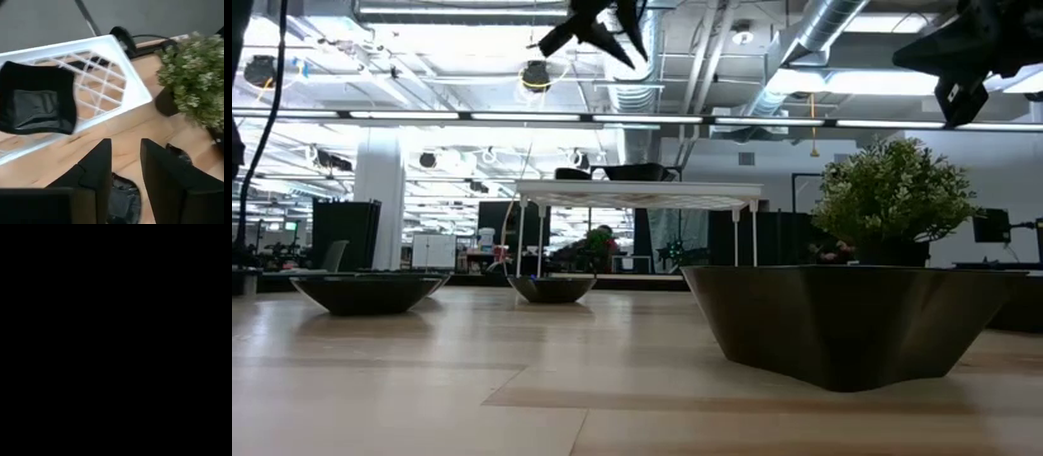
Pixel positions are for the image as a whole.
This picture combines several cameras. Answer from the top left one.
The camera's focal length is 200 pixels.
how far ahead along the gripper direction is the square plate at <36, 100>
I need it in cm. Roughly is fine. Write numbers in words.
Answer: fourteen centimetres
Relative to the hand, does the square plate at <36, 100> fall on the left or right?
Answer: left
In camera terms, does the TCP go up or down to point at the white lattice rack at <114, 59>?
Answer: up
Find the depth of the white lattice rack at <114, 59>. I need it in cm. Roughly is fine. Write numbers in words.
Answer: thirty-five centimetres
